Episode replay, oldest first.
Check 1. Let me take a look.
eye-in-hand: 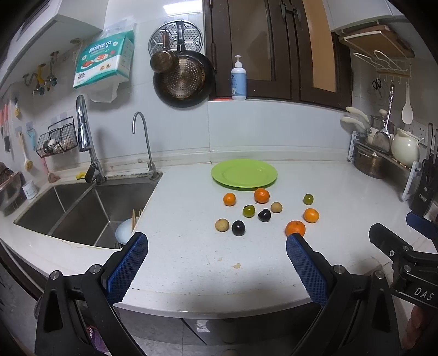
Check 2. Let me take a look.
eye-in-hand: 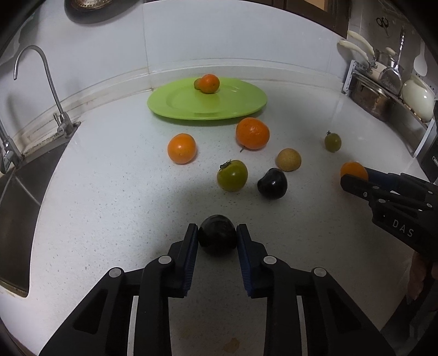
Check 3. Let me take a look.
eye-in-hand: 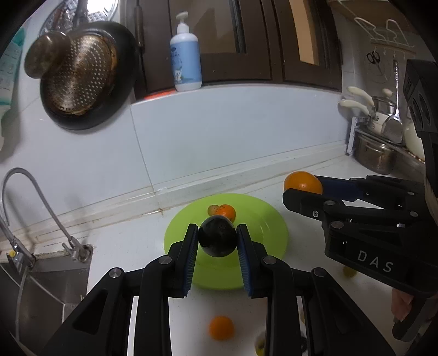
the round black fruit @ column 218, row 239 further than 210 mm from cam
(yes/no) No.
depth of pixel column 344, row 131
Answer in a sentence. Pixel column 344, row 131 lies at roughly 499 mm from the camera.
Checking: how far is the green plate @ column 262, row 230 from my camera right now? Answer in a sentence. From the viewpoint of this photo, the green plate @ column 262, row 230 is 292 mm away.
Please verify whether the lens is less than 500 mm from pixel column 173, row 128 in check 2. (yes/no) Yes.
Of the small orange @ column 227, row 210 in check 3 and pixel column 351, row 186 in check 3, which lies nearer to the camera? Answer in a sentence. Of the small orange @ column 227, row 210 in check 3 and pixel column 351, row 186 in check 3, the camera is closer to pixel column 351, row 186 in check 3.
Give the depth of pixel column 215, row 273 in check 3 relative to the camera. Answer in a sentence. In camera coordinates, pixel column 215, row 273 in check 3 has a depth of 227 mm.
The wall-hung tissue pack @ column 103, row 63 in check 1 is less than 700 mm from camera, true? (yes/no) Yes.
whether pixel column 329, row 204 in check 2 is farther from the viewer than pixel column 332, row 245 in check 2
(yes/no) Yes.
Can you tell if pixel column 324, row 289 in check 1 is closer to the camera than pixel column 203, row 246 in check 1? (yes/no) Yes.
